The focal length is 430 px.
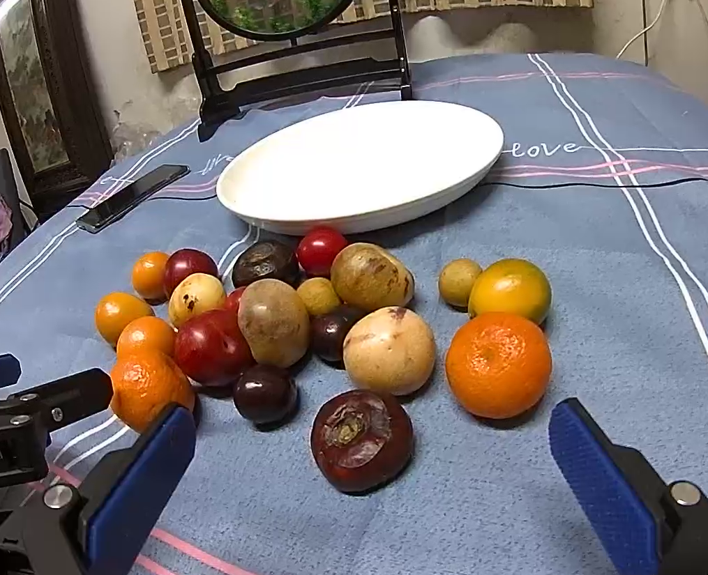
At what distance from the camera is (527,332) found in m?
0.158

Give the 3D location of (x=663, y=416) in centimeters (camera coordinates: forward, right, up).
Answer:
(14.0, 12.9, -5.5)

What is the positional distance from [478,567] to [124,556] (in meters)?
0.108

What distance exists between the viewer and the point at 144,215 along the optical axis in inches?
17.04

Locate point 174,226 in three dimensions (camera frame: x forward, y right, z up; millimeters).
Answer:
(392, -177, 59)

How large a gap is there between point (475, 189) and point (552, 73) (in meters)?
0.379

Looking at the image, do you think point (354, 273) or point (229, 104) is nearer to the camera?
point (354, 273)

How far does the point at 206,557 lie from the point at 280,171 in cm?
36.4

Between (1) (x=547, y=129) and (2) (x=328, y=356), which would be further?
(1) (x=547, y=129)

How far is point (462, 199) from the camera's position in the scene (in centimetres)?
31.2

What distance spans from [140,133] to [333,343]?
5.600 feet

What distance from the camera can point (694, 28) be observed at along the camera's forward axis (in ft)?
2.632

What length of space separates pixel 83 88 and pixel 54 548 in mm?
1840

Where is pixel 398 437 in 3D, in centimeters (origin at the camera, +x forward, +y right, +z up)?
(15.3, 1.6, -5.6)

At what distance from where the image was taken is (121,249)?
38.3cm

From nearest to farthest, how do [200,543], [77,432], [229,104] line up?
[200,543] < [77,432] < [229,104]

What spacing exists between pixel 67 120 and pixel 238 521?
1772 mm

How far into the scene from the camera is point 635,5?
842 millimetres

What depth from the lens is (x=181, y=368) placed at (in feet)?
0.655

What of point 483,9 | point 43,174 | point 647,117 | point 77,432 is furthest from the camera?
point 43,174

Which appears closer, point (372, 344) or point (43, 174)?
point (372, 344)

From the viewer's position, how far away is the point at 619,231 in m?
0.244

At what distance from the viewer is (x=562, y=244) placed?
0.810ft
